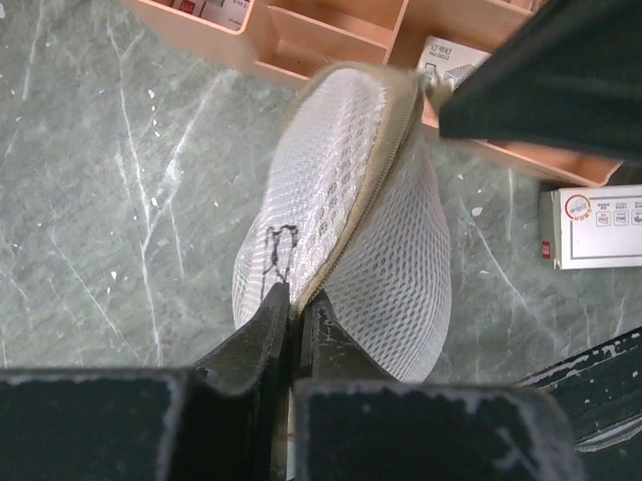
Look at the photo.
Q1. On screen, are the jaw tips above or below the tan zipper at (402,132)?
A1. below

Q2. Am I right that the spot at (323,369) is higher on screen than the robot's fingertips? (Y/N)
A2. N

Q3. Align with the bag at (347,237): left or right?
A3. right

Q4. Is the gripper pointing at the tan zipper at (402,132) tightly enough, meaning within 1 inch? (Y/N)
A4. N

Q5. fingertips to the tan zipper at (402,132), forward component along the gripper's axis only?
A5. 3.8 centimeters

